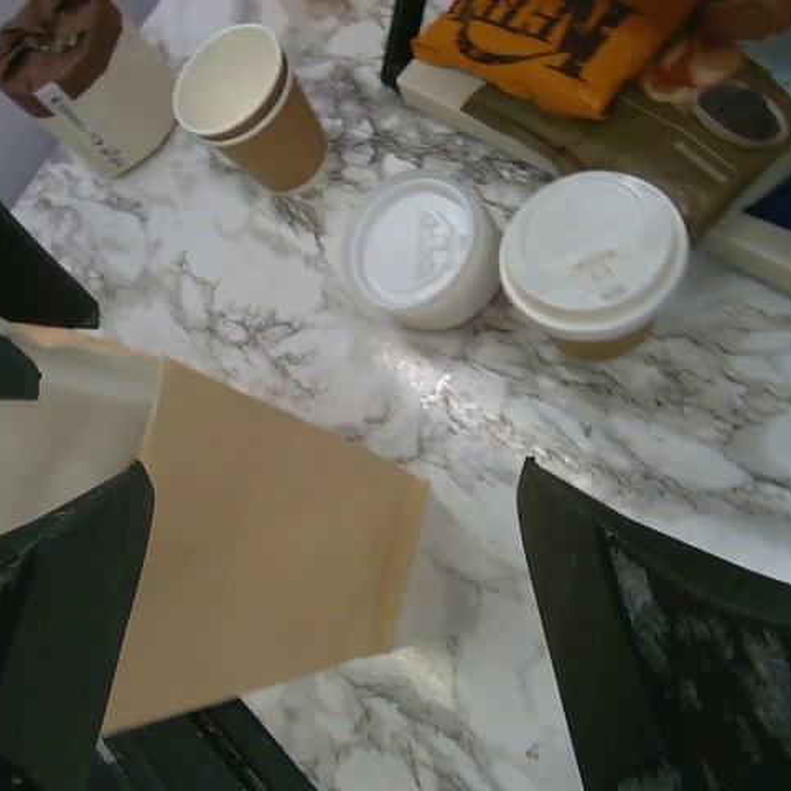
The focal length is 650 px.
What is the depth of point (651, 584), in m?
0.082
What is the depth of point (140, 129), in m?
0.579
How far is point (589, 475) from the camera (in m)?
0.382
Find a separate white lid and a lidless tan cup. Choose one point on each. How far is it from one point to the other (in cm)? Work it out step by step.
Separate white lid: pixel (421, 248), depth ~ 41.4 cm
Lidless tan cup: pixel (254, 106), depth ~ 42.7 cm
Gap in the image plane ~ 14.6 cm
Depth gap = 42.7 - 41.4 = 1.3 cm
Straight-line distance = sqrt(gap in the image plane**2 + depth gap**2) = sqrt(14.6**2 + 1.3**2) = 14.7 cm
